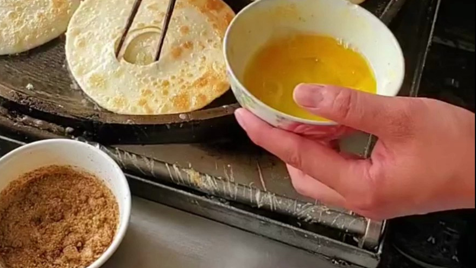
Q1. So how far away from us is the white ceramic bowl seen at (316,23) in this picture?
A1. It's 30.4 in away.

Q2. Estimate how far from the lens the bowl of spice powder seen at (49,213) is.
A2. It's about 31.5 in away.

